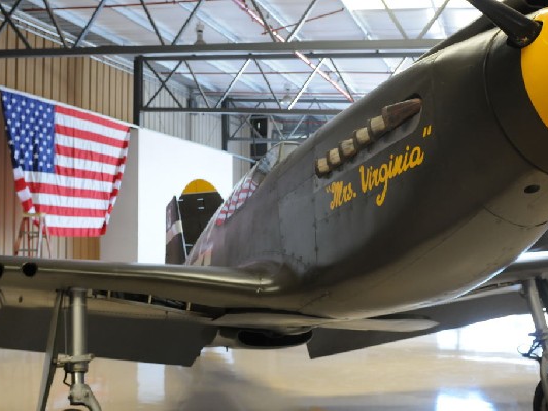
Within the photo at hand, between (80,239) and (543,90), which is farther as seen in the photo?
(80,239)

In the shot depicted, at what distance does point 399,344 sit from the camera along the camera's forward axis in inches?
288

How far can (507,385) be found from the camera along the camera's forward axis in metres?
4.83

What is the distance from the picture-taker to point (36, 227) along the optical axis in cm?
1057

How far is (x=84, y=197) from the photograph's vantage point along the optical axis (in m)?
11.1

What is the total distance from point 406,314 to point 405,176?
148cm

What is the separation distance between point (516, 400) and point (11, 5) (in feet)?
32.7

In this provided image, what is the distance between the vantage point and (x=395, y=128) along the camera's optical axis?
2.41 metres

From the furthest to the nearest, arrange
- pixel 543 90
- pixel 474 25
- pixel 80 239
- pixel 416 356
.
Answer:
pixel 80 239 → pixel 416 356 → pixel 474 25 → pixel 543 90

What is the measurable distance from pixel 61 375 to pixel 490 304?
339 centimetres

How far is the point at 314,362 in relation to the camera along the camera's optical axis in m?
6.17

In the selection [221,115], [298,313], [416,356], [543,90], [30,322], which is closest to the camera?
[543,90]

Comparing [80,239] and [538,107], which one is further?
[80,239]

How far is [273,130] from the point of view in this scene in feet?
74.7

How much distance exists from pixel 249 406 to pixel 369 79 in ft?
43.1

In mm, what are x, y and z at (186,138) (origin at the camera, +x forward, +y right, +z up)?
(18241, -2358, 1814)

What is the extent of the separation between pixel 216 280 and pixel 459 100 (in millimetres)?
1401

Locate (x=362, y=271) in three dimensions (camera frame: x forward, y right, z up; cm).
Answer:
(260, 34, -25)

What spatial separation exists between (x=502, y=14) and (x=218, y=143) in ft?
61.7

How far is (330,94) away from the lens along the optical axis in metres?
18.7

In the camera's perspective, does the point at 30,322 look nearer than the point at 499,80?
No

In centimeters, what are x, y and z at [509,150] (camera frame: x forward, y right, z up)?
(199, 69, 16)

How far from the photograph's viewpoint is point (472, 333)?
8269mm
